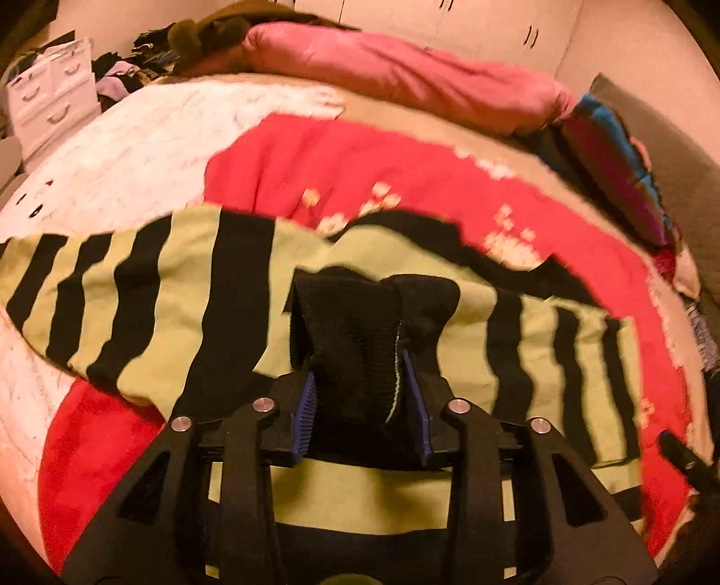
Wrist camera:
the surface at [267, 379] vs the black cuff near [360, 329] farther - The surface at [267, 379]
depth of the surface at [539, 182] - 48 cm
farther item, the surface at [356, 403] vs the surface at [353, 111] - The surface at [353, 111]
camera-to-surface at [341, 319] distance - 12 cm
the surface at [429, 75] camera distance - 50 cm
viewer distance to the surface at [351, 509] - 11 cm
